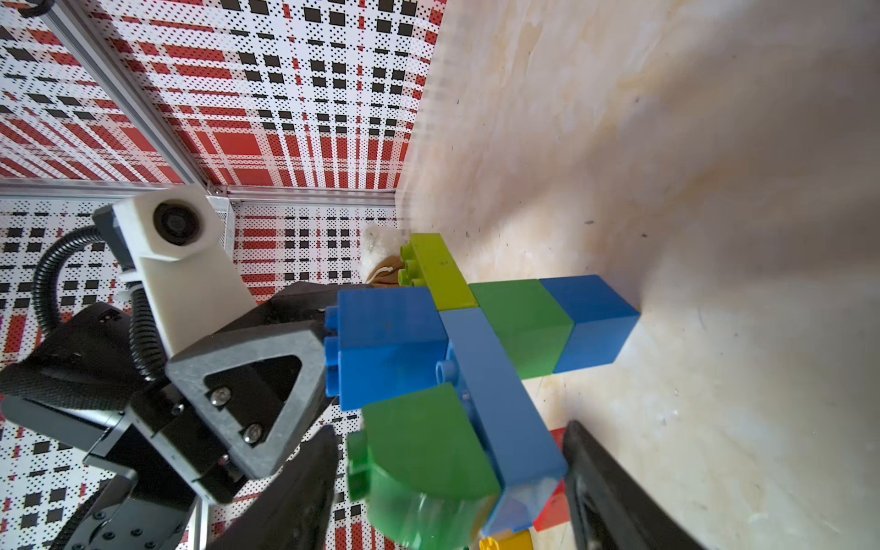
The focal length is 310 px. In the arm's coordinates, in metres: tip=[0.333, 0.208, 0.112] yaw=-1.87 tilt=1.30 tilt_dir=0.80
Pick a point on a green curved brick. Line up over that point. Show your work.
Green curved brick: at (420, 468)
Where the gripper would land: (688, 404)
Gap right in the picture ≈ 0.017 m, ignoring height (the point only appears left of the landing spot because of the viewpoint)
Gap up in the picture ≈ 0.005 m, ignoring height (the point only appears below the landing spot because of the viewpoint)
Picture right, in the arm's axes = (cos(yaw), sin(yaw)) = (cos(-1.87), sin(-1.87)) = (-0.295, -0.956)
Picture up, in the arm's axes = (-sin(yaw), cos(yaw)) = (0.956, -0.295)
Move = gap right · picture right + gap up · picture up = 0.017 · (-0.295, -0.956) + 0.005 · (0.956, -0.295) = (0.000, -0.018) m
Goal = tip + move = (0.333, 0.208) + (0.000, -0.018) = (0.333, 0.190) m
Distance to move = √(0.000² + (-0.018)²) = 0.018 m
Lined up before the move (within 0.02 m)? 0.018 < 0.02, so yes
